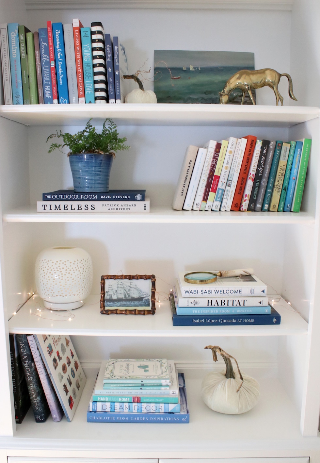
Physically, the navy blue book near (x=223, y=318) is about 0.32 m in length.
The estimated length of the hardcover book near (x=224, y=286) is 0.26 m.
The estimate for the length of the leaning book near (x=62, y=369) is 0.28 m.
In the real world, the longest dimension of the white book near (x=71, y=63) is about 0.23 m.
